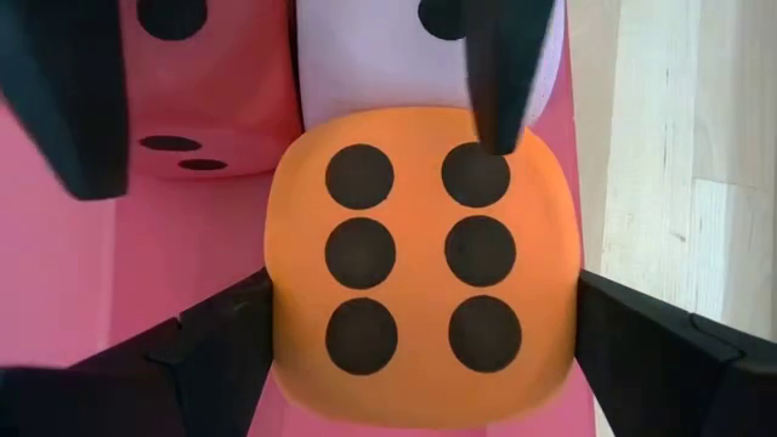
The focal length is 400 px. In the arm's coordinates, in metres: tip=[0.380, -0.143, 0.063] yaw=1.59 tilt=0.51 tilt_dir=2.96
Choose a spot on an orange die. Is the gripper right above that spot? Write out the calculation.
Orange die: pixel (418, 243)
Going straight down, the gripper lands at: (424, 283)
Gap right in the image: about -0.004 m
Gap up in the image: about 0.010 m
Image right, in the arm's axes = (cos(yaw), sin(yaw)) = (cos(1.59), sin(1.59)) = (-0.019, 1.000)
Image up, in the arm's axes = (-sin(yaw), cos(yaw)) = (-1.000, -0.019)
Move = gap right * image right + gap up * image up = -0.004 * (-0.019, 1.000) + 0.010 * (-1.000, -0.019) = (-0.010, -0.004) m
Goal = tip + move = (0.380, -0.143) + (-0.010, -0.004) = (0.370, -0.147) m
Distance to move = sqrt((-0.010)^2 + (-0.004)^2) = 0.011 m
Lined up (within 0.02 m)? 0.011 < 0.02, so yes
